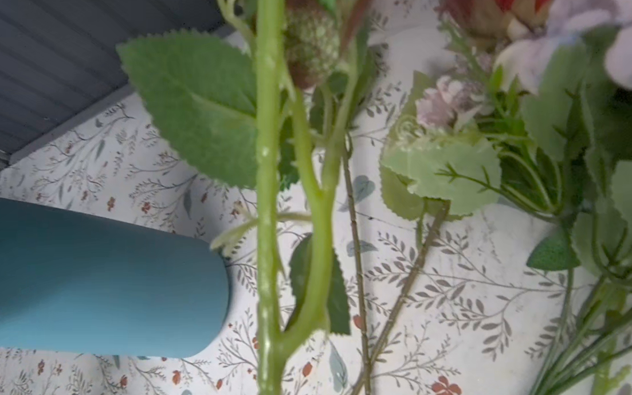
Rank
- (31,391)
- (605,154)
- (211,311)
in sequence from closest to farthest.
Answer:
(605,154) → (211,311) → (31,391)

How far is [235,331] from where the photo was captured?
0.31 m

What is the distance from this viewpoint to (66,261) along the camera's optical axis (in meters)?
0.21

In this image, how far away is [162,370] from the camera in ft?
1.10

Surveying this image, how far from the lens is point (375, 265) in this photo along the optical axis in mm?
270

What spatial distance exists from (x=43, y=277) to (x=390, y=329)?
209mm

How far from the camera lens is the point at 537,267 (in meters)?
0.22

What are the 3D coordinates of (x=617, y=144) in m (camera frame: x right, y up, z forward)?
(0.109, 0.017, 0.157)

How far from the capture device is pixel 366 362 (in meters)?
0.25

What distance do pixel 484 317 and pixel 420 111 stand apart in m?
0.12

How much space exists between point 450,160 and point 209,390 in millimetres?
249

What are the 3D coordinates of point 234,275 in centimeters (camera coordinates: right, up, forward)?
(-7.4, -6.5, 32.9)

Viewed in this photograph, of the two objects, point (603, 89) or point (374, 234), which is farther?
point (374, 234)

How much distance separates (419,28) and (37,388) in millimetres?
553

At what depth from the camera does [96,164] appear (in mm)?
499

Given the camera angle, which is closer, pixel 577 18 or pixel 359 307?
pixel 577 18

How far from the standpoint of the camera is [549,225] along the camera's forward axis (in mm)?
229

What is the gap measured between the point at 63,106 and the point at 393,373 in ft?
2.07

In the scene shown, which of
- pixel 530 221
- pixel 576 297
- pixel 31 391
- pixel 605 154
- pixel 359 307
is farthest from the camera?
pixel 31 391

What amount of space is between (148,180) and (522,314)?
380 millimetres

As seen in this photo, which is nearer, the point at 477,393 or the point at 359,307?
the point at 477,393

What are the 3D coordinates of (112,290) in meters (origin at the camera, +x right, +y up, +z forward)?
(-0.130, -0.055, 0.228)

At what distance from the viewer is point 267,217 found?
0.09 metres
